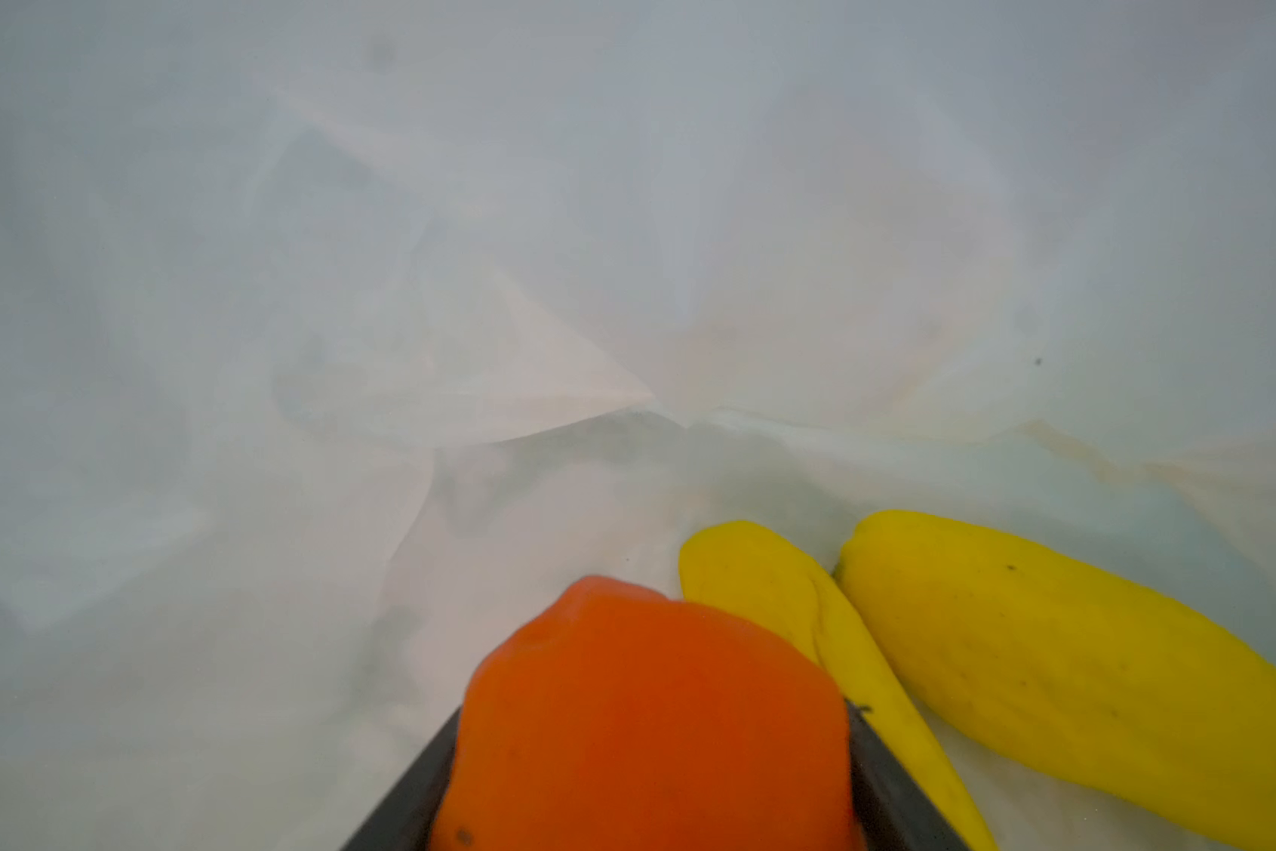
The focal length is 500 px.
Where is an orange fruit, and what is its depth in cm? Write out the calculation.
Location: (600, 700)
Endpoints: (458, 741), (847, 741)
Apparent span = 847 - 458 = 389 px
Physical span ≈ 5.8 cm
Depth = focal length · physical span / apparent span = 500 · 5.8 / 389 = 7.5 cm
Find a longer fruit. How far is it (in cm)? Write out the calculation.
Location: (1063, 662)
Endpoints: (1057, 776), (1134, 583)
Apparent span = √((1134 - 1057)² + (776 - 583)²) = 208 px
Physical span ≈ 5.4 cm
Depth = focal length · physical span / apparent span = 500 · 5.4 / 208 = 13.0 cm
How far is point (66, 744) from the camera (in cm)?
17.4
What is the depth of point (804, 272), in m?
0.262
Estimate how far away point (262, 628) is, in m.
0.189
